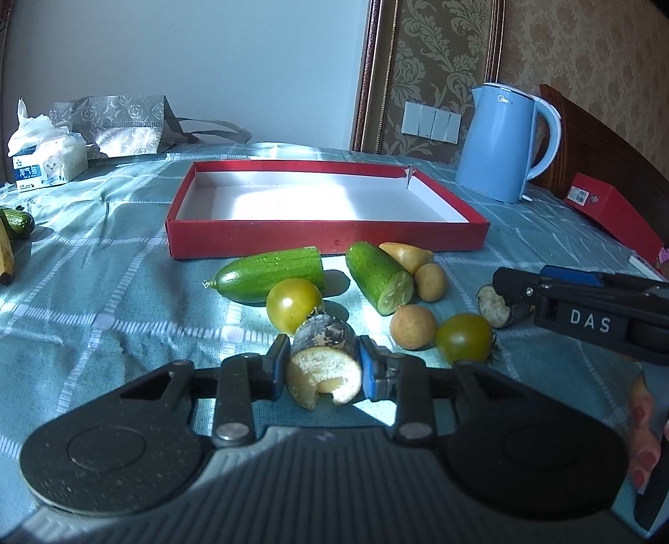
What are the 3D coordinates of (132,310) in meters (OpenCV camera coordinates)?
(-0.127, 0.029, 0.176)

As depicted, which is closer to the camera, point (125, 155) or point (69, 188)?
point (69, 188)

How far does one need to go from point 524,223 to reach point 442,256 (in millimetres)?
267

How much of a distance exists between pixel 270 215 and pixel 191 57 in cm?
67.0

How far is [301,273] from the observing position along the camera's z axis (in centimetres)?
20.0

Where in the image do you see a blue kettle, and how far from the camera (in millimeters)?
[502, 142], 495 millimeters

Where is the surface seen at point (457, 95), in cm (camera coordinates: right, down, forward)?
(36.5, -47.2, 71.3)

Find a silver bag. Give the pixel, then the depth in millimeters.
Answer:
(121, 121), 456 millimeters

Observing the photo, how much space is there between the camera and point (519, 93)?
0.437 meters

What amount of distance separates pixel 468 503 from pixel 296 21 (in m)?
0.885

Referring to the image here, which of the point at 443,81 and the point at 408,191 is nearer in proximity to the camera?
the point at 408,191

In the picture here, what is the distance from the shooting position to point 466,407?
0.229 feet

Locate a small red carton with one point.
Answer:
(611, 209)

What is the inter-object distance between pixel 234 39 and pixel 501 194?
0.742 m

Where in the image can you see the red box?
(326, 241)

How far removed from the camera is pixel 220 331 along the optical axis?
6.87 inches

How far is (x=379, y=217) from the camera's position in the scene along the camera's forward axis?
351 mm

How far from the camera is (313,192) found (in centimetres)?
38.8

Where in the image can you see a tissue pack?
[46, 163]

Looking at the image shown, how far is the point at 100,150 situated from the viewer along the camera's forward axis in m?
0.450

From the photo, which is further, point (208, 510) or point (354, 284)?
point (354, 284)

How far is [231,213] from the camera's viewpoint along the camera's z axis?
31.1 cm
